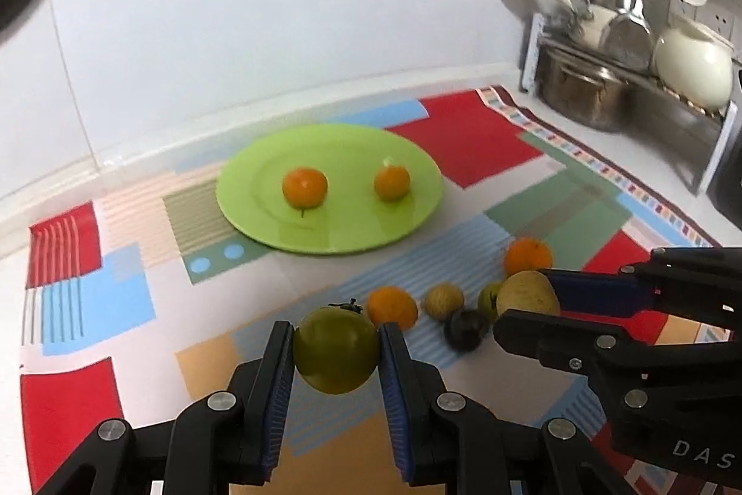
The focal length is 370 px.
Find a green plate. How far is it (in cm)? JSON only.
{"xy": [351, 222], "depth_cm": 32.3}
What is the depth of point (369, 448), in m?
0.184
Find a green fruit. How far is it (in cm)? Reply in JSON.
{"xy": [334, 344], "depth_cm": 10.6}
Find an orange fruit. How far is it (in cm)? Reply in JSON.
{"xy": [304, 186], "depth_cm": 31.6}
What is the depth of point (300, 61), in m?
0.402
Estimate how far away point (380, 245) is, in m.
0.282
